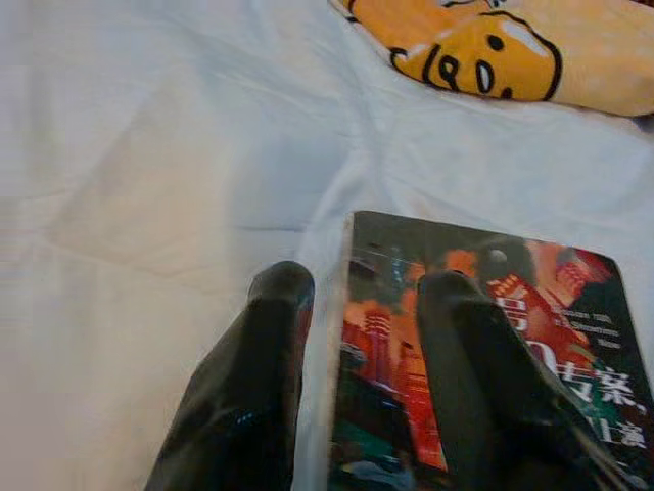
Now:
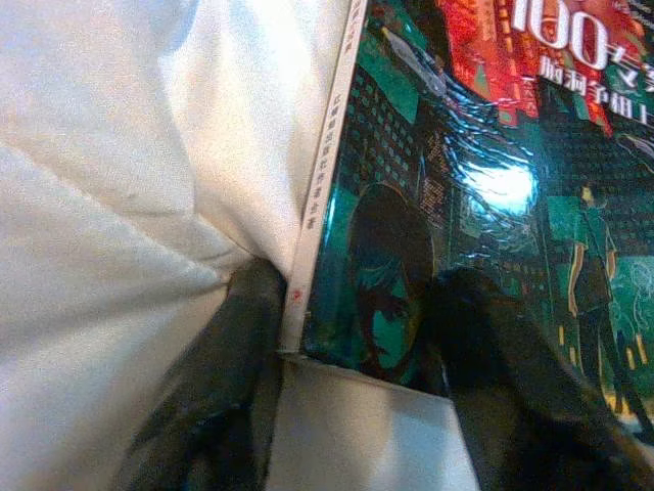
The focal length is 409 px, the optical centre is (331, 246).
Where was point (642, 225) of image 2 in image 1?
out of view
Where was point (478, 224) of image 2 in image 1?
out of view
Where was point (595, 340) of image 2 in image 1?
out of view
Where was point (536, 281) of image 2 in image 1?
out of view
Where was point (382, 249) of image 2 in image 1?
out of view
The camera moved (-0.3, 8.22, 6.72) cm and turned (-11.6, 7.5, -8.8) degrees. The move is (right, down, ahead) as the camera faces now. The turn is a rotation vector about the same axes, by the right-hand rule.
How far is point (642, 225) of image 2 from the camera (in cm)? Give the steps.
In image 1: out of view, so can't triangulate
Depth by eye ≈ 13.3 cm
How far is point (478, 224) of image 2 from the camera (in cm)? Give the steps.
In image 1: out of view, so can't triangulate
Depth by eye ≈ 11.4 cm
